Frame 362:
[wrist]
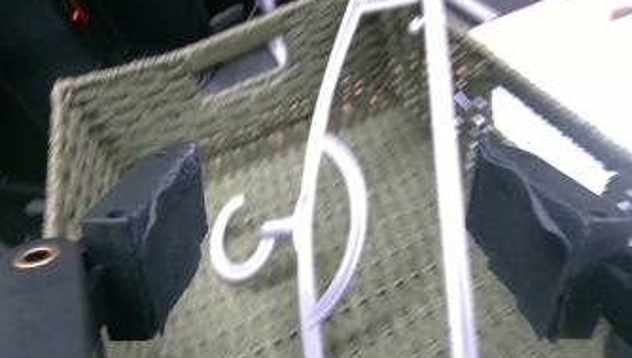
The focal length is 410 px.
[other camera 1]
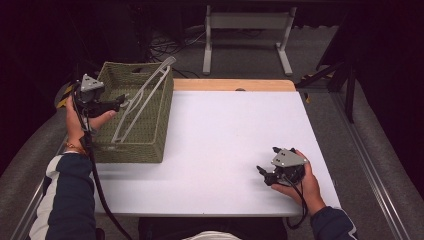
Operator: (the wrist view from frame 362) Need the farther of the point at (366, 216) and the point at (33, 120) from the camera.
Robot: The point at (33, 120) is further.
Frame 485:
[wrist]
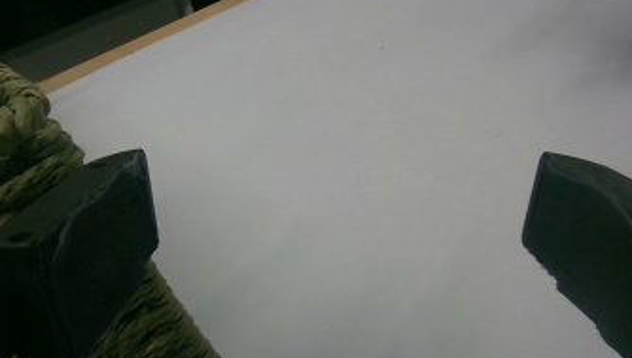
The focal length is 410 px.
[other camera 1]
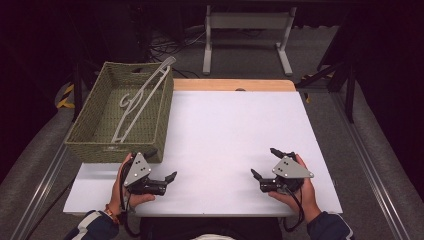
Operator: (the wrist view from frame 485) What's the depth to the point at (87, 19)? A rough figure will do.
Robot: It's about 1.6 metres away.
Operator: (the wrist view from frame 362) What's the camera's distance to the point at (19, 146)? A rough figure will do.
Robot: I'd estimate 1.3 metres.
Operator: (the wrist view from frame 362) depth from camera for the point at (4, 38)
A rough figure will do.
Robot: It's about 1.2 metres away.
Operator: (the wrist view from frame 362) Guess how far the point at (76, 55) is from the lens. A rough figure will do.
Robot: Estimated at 1.3 metres.
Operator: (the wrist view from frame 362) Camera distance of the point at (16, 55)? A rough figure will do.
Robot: The point at (16, 55) sits about 1.2 metres away.
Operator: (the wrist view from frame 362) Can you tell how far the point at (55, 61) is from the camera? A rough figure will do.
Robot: It's 1.3 metres away.
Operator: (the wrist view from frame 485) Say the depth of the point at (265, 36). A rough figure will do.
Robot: Somewhere near 0.4 metres.
